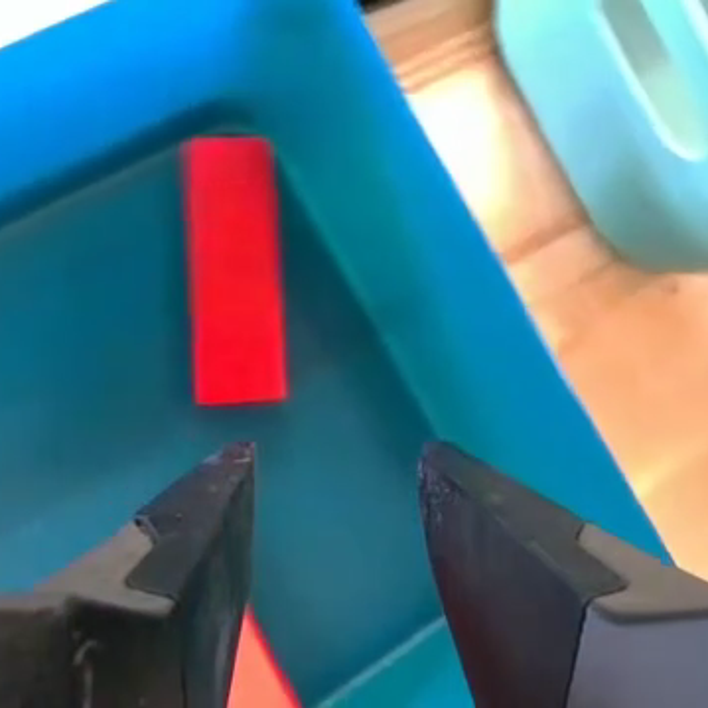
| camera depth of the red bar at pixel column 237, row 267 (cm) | 17.9 |
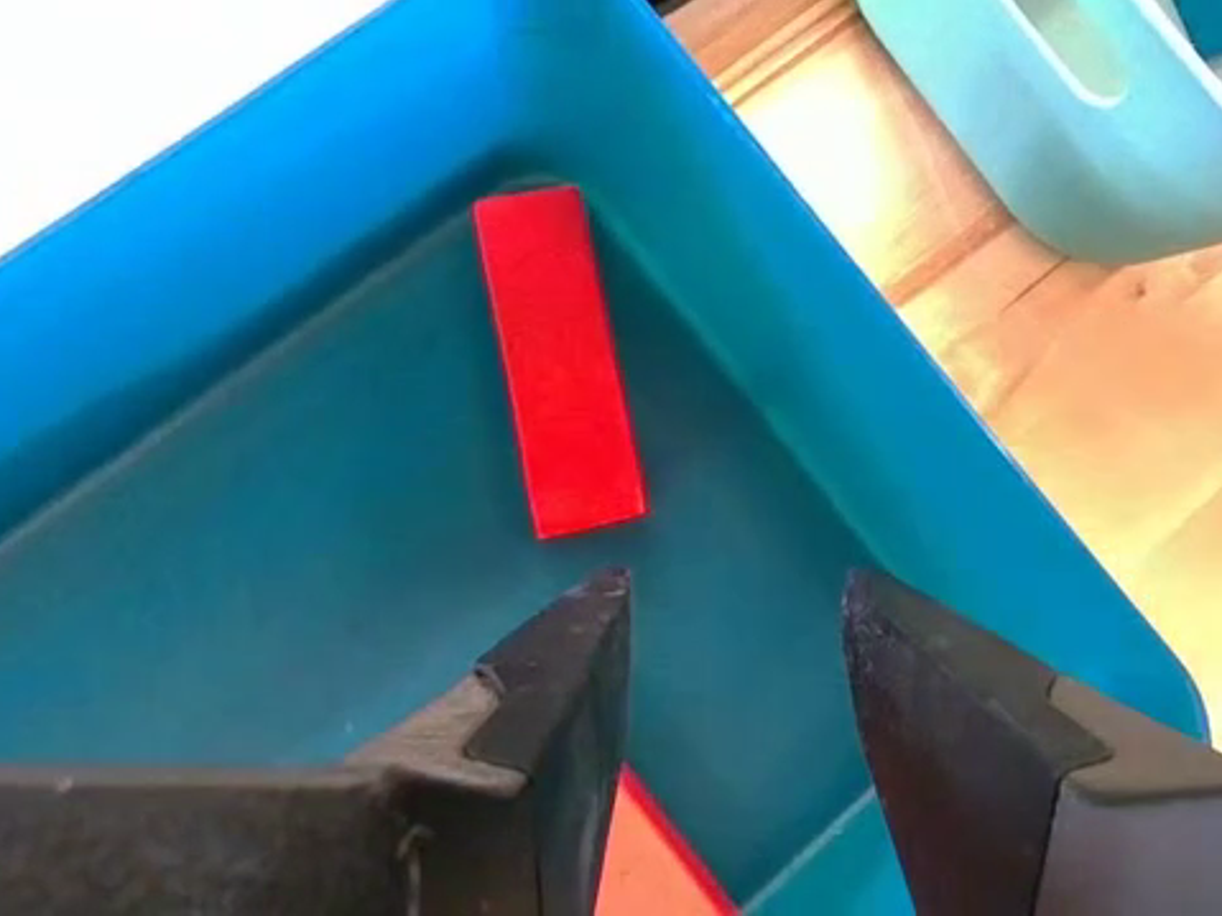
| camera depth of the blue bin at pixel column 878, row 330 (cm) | 14.0 |
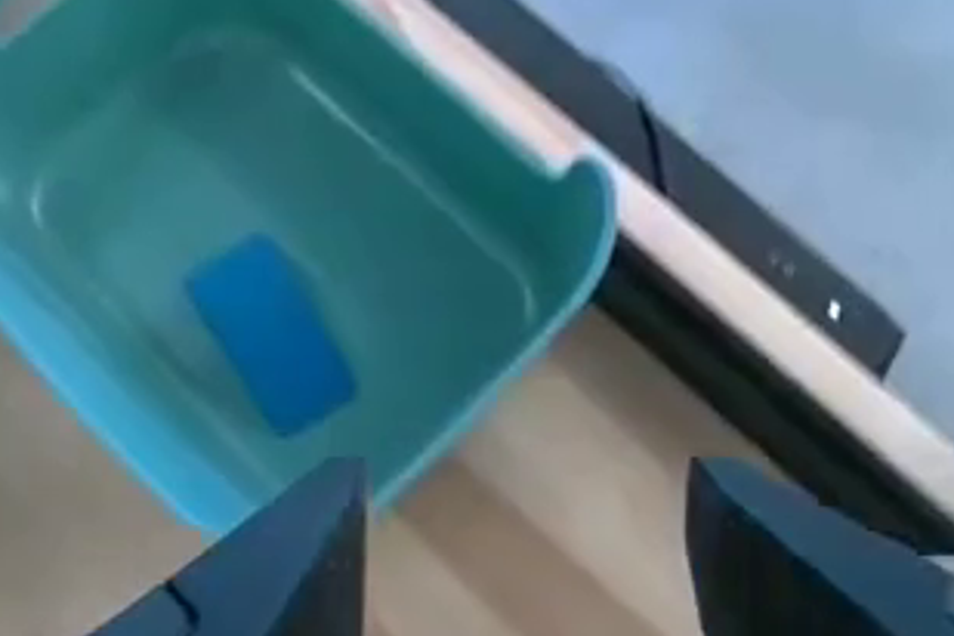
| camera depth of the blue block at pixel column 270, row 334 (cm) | 33.9 |
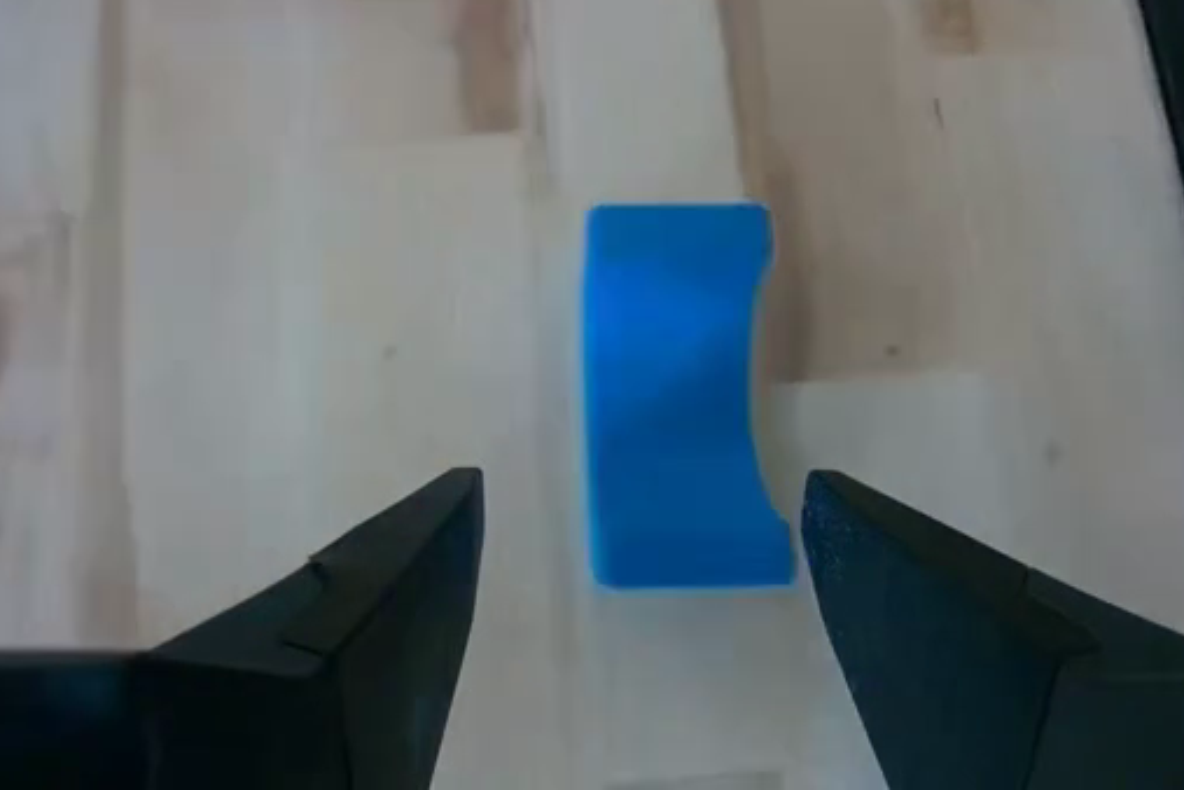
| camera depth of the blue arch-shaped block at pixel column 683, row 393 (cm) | 13.0 |
